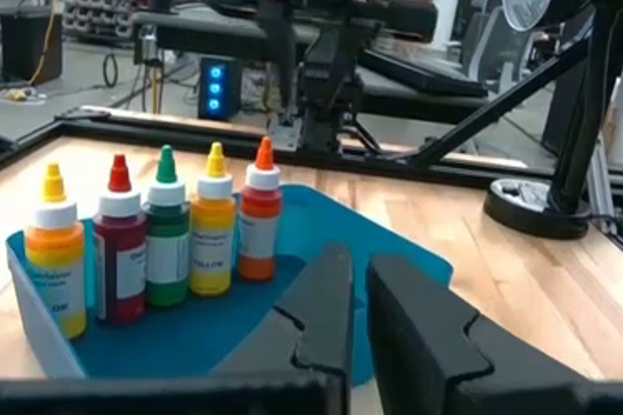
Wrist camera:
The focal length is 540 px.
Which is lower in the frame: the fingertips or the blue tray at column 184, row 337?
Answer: the blue tray at column 184, row 337
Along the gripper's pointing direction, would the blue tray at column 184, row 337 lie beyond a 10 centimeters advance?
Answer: yes
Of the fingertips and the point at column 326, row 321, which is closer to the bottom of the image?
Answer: the point at column 326, row 321
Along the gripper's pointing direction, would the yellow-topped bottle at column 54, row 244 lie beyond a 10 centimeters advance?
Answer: yes
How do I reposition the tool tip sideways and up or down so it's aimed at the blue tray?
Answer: 10.8 centimeters to the left; 19.2 centimeters down
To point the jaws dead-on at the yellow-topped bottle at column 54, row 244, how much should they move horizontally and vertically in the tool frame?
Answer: 17.8 centimeters to the left; 10.3 centimeters down
